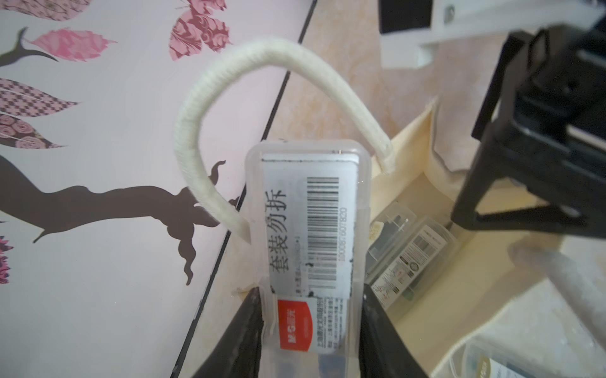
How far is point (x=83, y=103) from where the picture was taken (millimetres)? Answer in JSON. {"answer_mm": 297}
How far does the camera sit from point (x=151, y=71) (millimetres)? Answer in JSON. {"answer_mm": 349}
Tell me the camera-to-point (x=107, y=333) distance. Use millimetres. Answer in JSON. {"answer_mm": 354}
